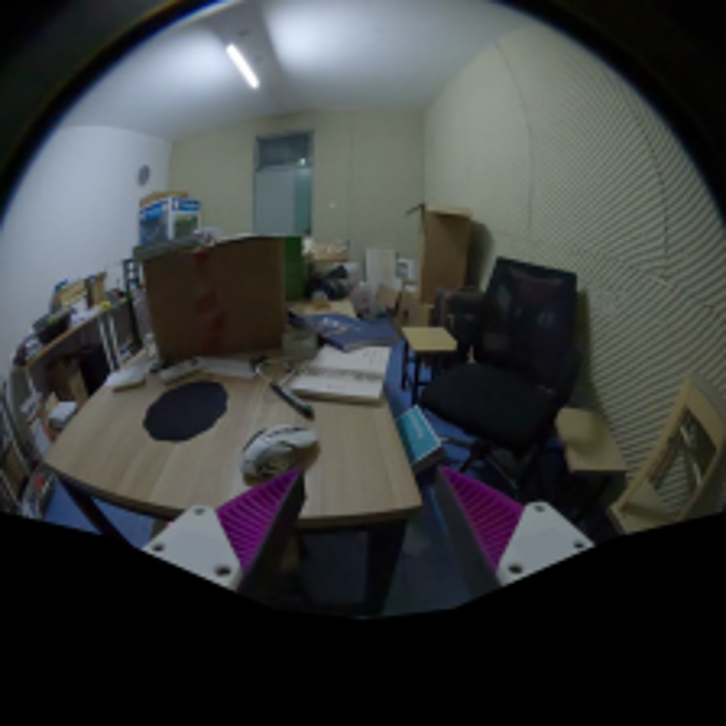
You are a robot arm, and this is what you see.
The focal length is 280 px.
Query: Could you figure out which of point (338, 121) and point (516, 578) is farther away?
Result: Point (338, 121) sits farther back.
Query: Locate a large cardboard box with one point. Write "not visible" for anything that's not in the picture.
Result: (215, 299)
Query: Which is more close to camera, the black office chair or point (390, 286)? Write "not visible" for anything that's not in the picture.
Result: The black office chair is closest.
